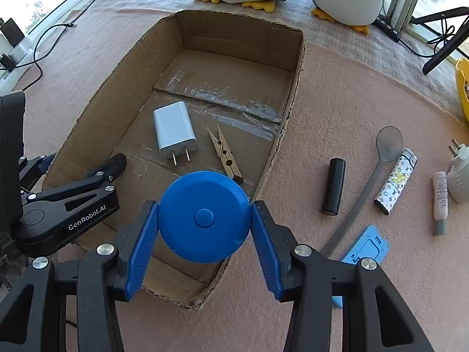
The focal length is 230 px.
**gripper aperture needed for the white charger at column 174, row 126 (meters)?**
about 0.035 meters

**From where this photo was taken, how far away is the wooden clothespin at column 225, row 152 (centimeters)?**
about 20.9 centimeters

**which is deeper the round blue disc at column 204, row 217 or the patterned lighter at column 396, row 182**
the patterned lighter

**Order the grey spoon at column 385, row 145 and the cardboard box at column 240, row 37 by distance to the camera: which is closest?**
the grey spoon

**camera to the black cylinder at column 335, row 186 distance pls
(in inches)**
about 7.0 inches

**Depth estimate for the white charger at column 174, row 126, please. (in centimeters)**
about 21.4 centimeters

